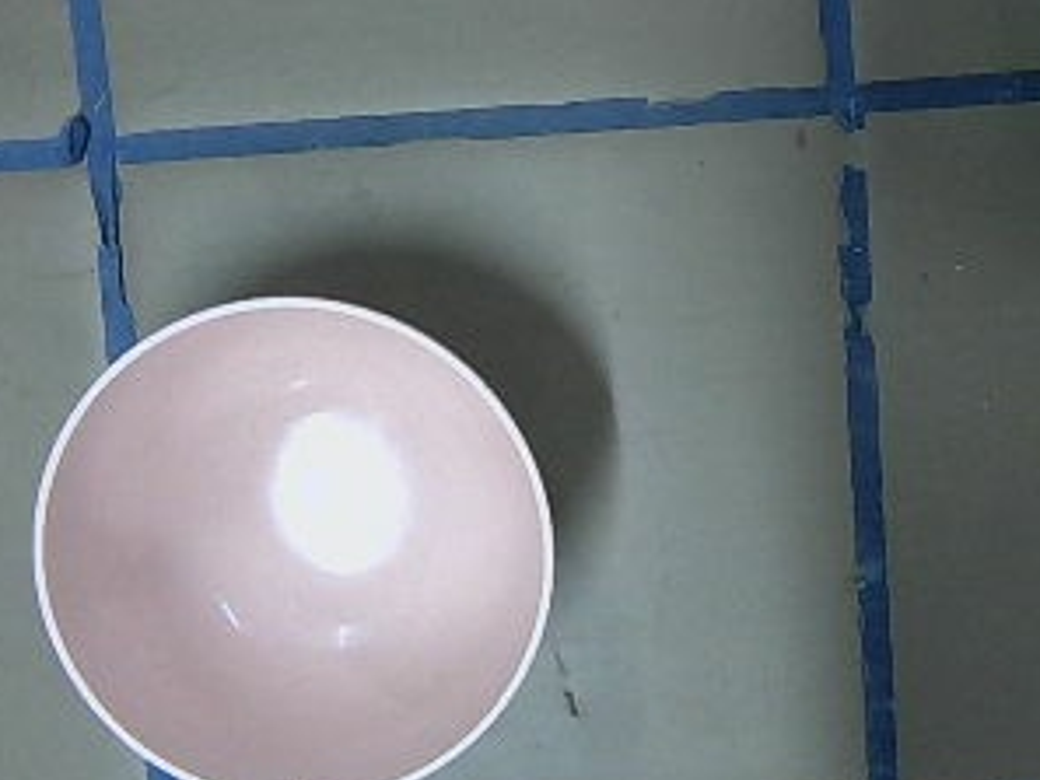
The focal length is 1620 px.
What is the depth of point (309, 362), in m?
0.512
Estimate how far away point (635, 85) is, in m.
0.520
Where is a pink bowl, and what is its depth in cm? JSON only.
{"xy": [292, 540], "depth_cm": 52.9}
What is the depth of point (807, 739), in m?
0.542
